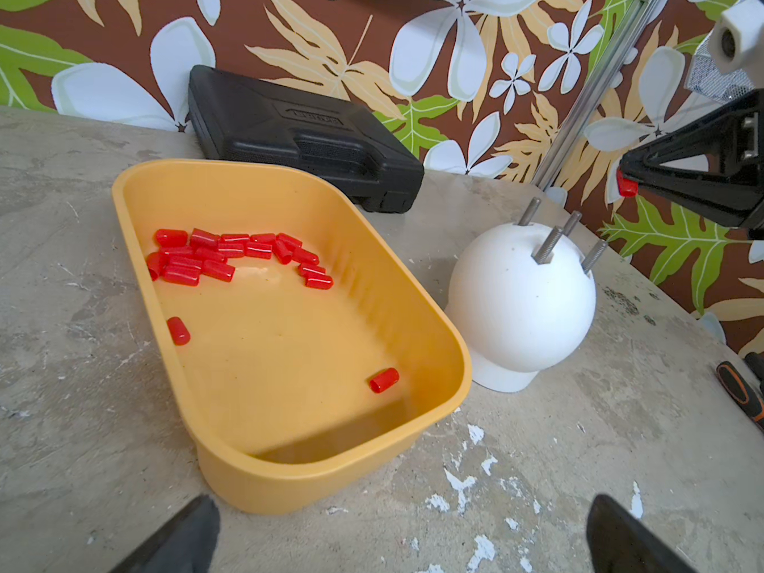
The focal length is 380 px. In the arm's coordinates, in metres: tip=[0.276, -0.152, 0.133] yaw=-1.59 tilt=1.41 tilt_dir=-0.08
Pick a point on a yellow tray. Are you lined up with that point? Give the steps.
Yellow tray: at (292, 427)
Spot straight below the gripper: below the picture
Error right in the picture ≈ -0.031 m
Error up in the picture ≈ 0.097 m
Picture right, in the arm's axes = (cos(yaw), sin(yaw)) = (cos(-1.59), sin(-1.59)) = (-0.019, -1.000)
Picture up, in the arm's axes = (-sin(yaw), cos(yaw)) = (1.000, -0.019)
Move = error right × picture right + error up × picture up = -0.031 × (-0.019, -1.000) + 0.097 × (1.000, -0.019) = (0.098, 0.029) m
Goal = tip + move = (0.276, -0.152) + (0.098, 0.029) = (0.374, -0.123) m
Distance to move = √(0.098² + 0.029²) = 0.102 m
Lined up (within 0.02 m)? 0.102 ≥ 0.02, so no
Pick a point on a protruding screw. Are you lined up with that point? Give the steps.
Protruding screw: at (541, 255)
Spot straight below the gripper: below the picture
Error right in the picture ≈ 0.106 m
Error up in the picture ≈ 0.194 m
Picture right, in the arm's axes = (cos(yaw), sin(yaw)) = (cos(-1.59), sin(-1.59)) = (-0.019, -1.000)
Picture up, in the arm's axes = (-sin(yaw), cos(yaw)) = (1.000, -0.019)
Move = error right × picture right + error up × picture up = 0.106 × (-0.019, -1.000) + 0.194 × (1.000, -0.019) = (0.192, -0.110) m
Goal = tip + move = (0.276, -0.152) + (0.192, -0.110) = (0.468, -0.262) m
Distance to move = √(0.192² + (-0.110)²) = 0.221 m
Lined up (within 0.02 m)? 0.221 ≥ 0.02, so no
